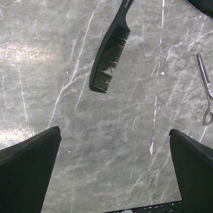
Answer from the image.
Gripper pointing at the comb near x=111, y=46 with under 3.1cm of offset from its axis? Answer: no
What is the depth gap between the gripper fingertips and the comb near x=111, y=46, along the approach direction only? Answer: approx. 19.4cm
